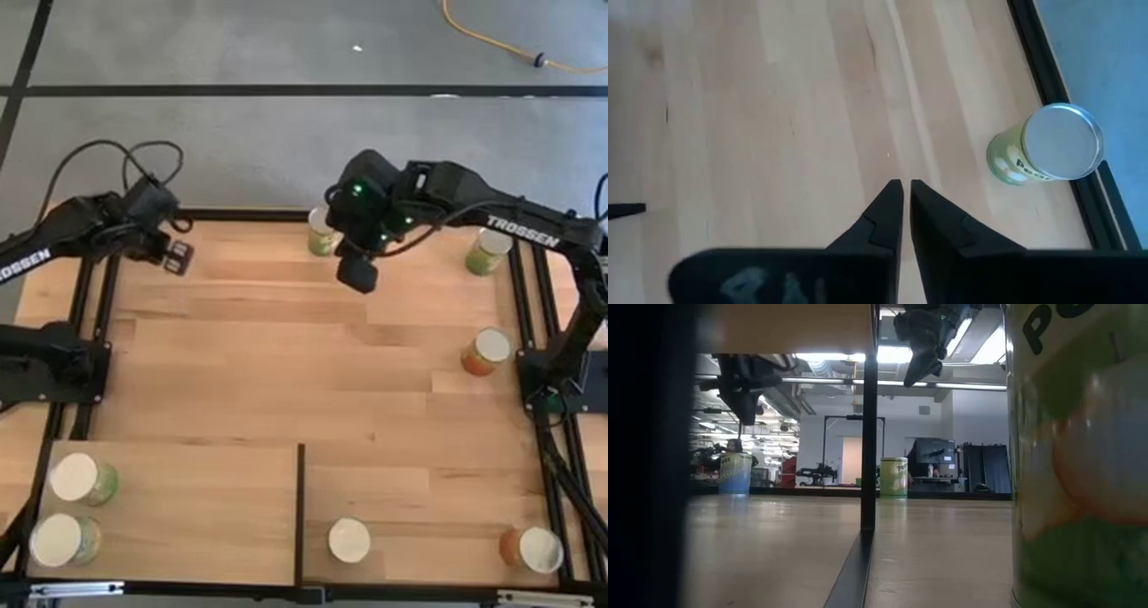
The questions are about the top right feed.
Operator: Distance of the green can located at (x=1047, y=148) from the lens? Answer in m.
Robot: 0.238 meters
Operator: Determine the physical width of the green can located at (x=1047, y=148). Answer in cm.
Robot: 6.5 centimeters
